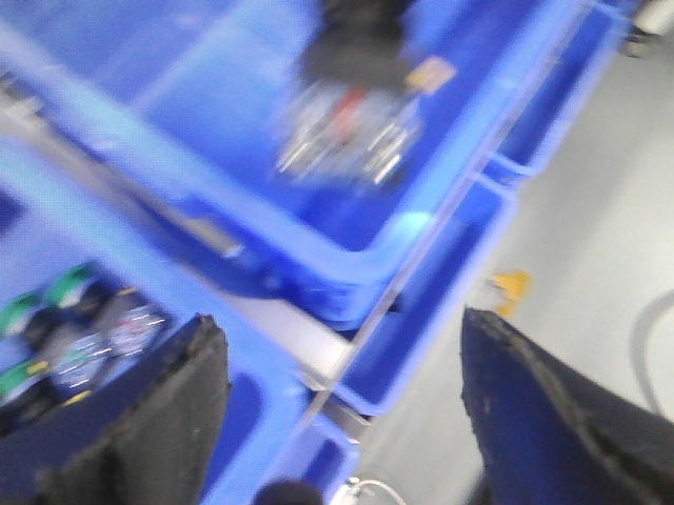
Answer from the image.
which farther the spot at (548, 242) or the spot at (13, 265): spot at (548, 242)
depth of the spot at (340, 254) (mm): 238
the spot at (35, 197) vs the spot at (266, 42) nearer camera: spot at (35, 197)
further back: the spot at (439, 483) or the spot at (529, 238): spot at (529, 238)
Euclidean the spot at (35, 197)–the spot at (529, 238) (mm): 1190
